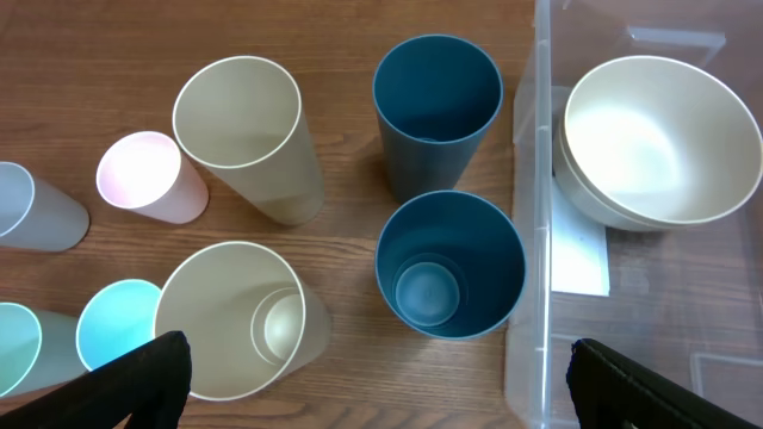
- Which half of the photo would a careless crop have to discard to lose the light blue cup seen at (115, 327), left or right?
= left
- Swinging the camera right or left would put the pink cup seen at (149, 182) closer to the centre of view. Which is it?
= left
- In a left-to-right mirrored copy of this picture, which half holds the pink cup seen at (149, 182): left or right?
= right
